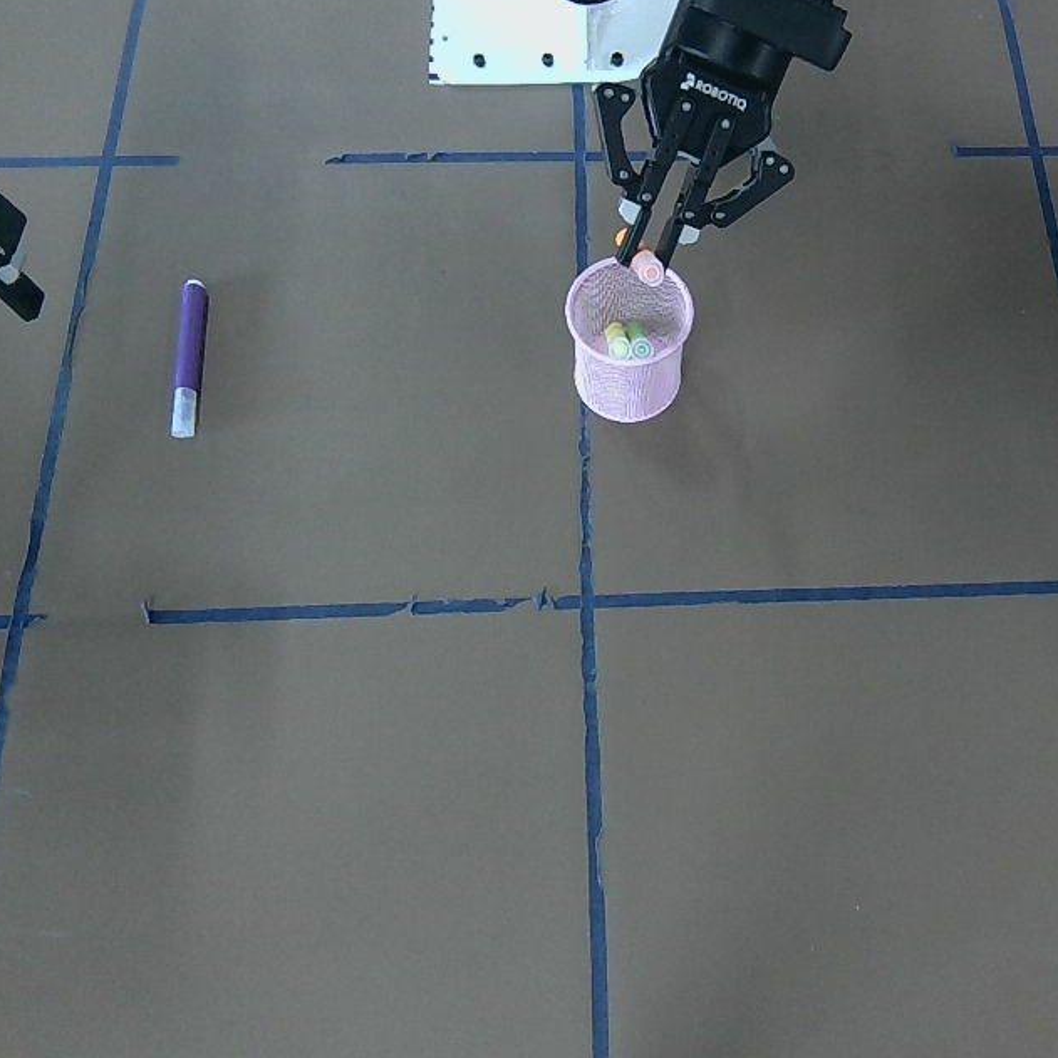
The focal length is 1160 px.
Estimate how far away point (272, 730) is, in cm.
78.7
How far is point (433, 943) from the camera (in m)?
0.739
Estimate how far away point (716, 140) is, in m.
0.686
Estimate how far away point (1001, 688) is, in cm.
81.8
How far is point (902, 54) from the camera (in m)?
1.062
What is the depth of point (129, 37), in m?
1.021
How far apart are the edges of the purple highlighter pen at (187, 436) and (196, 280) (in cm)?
12.9
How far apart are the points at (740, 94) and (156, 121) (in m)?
0.572
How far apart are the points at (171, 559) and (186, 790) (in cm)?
16.6
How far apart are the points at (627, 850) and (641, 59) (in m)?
0.665
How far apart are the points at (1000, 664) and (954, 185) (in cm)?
42.5
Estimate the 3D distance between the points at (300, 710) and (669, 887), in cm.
27.8
